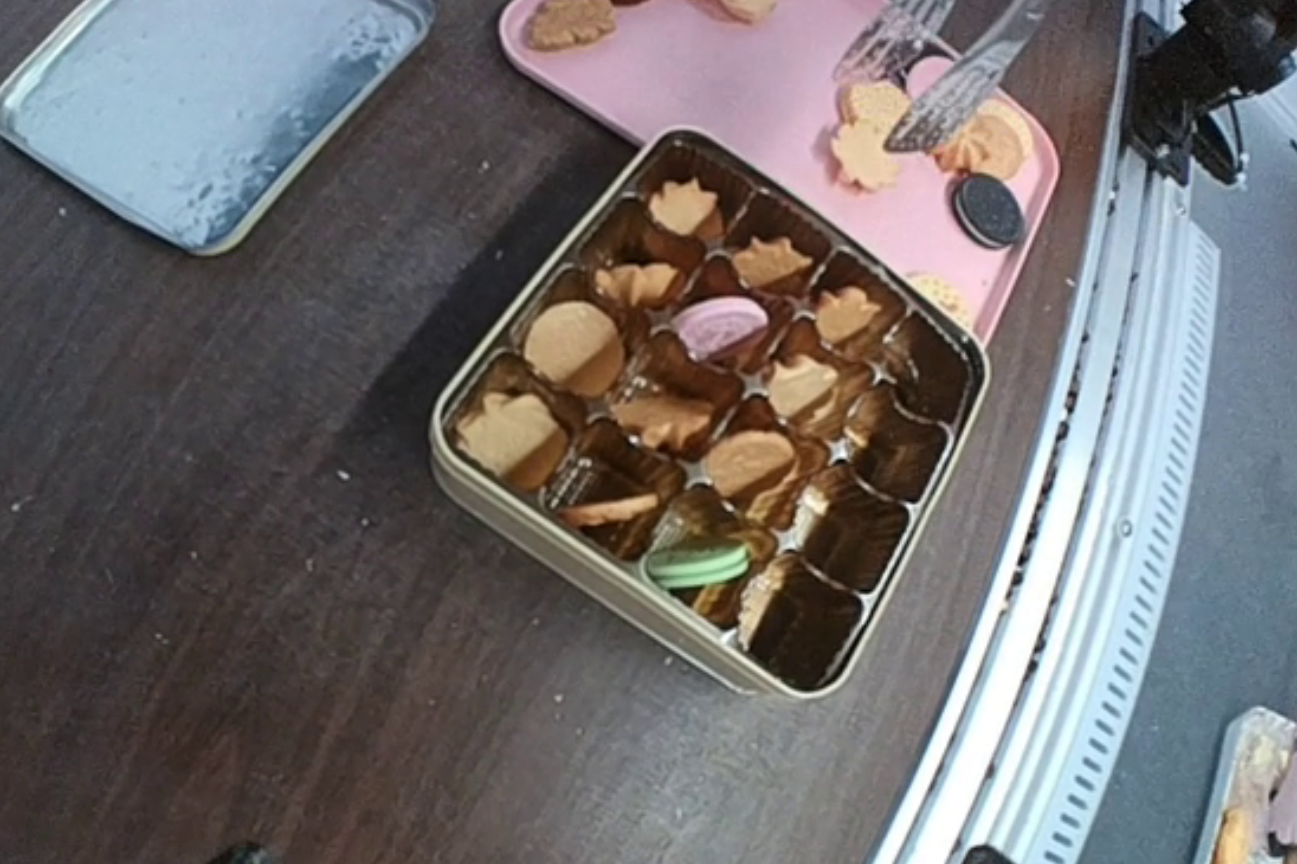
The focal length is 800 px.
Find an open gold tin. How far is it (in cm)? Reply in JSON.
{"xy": [538, 526], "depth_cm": 27.7}
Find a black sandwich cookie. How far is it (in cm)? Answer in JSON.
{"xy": [988, 209], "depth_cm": 40.1}
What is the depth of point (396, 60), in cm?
35.5
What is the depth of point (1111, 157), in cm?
46.2
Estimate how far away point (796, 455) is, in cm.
31.3
